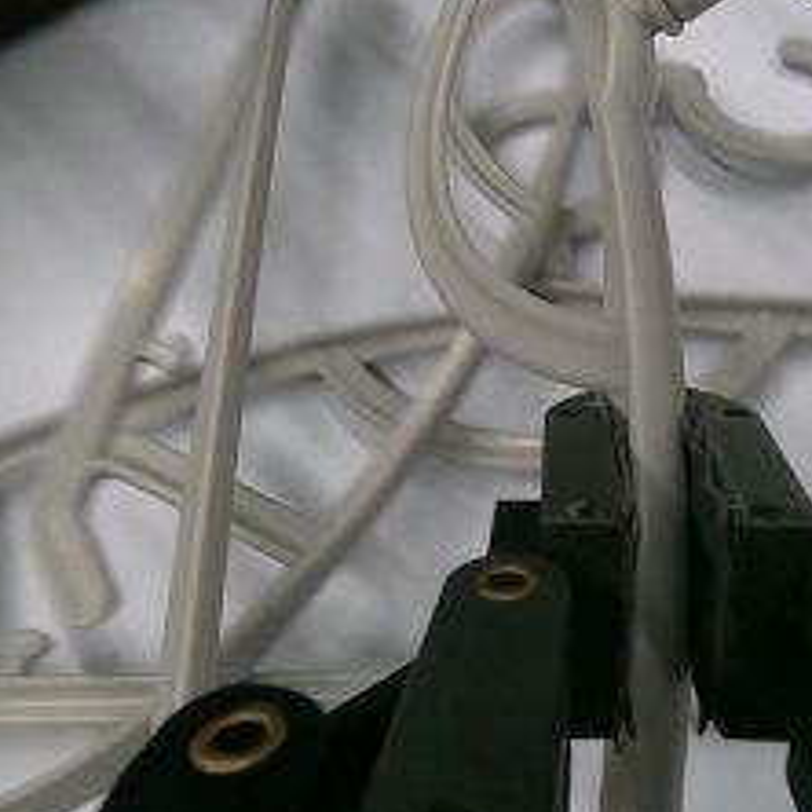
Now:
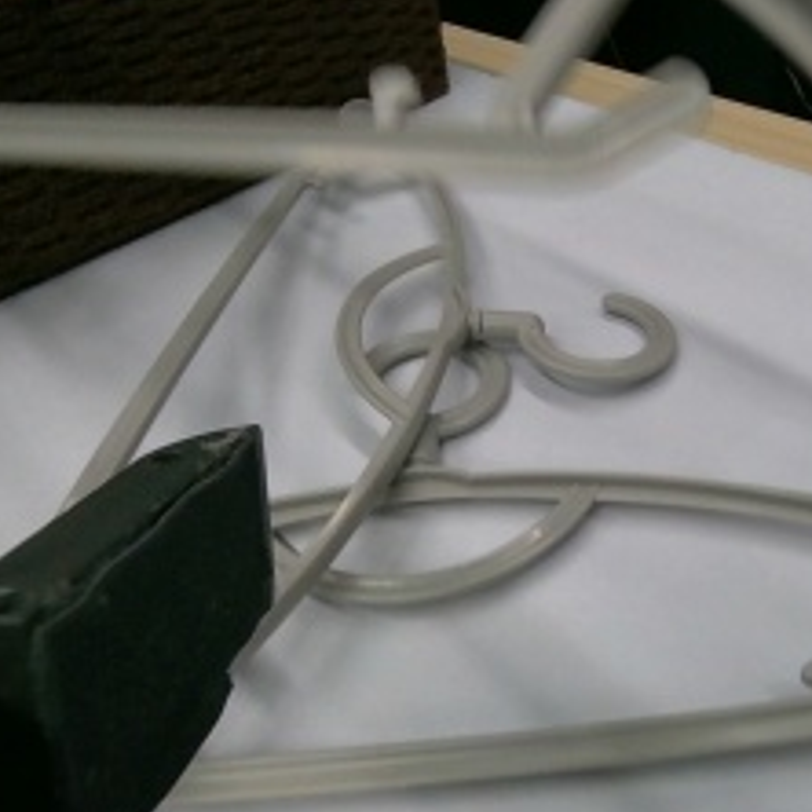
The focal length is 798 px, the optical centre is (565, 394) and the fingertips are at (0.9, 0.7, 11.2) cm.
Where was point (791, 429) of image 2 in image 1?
out of view
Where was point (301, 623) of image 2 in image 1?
[420, 489]
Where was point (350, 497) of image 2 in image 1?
[467, 330]
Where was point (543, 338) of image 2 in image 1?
[705, 101]
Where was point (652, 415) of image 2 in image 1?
out of view
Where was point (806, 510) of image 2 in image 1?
out of view
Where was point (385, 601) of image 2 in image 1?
[525, 467]
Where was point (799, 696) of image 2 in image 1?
out of view
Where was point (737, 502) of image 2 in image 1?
out of view
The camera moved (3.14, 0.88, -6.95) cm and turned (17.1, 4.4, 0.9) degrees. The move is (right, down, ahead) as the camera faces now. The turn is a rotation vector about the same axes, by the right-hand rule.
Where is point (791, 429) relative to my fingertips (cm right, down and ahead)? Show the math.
In image 1: out of view, so can't triangulate
Depth by eye: about 29.2 cm
Right of the camera = (x - centre x) * depth / focal length = (791 - 565) * 29.2 / 798 = 8.3 cm
Down from the camera = (y - centre y) * depth / focal length = (429 - 394) * 29.2 / 798 = 1.3 cm
Offset = (right, down, depth) - fingertips = (8.3, 1.3, 29.2) - (0.9, 0.7, 11.2) = (7.4, 0.6, 18.0) cm
Between the fingers? no
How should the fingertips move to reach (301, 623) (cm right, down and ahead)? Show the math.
In image 1: (420, 489)
Lens distortion: small
With the camera's turn undone = (420, 489) rotated by (-17.1, -4.4, -0.9) degrees = (343, 755)
Parallax in y = 755 - 623 = 132 px
Pixels from centre = 755 - 394 = 361 px
Depth = (focal length * move down - pixels from centre * move ahead) / parallax = (798 * 0.88 - 361 * (-6.95)) / 132 = (702.24 - (-2508.95)) / 132 = 3211.19 / 132 = 24.3 cm
Right of the camera = (x - centre x) * depth / focal length = (301 - 565) * 24.3 / 798 = -8.0 cm
Down from the camera = (y - centre y) * depth / focal length = (623 - 394) * 24.3 / 798 = 7.0 cm
Offset = (right, down, depth) - fingertips = (-8.0, 7.0, 24.3) - (0.9, 0.7, 11.2) = (-8.9, 6.3, 13.1) cm
Between the fingers? no
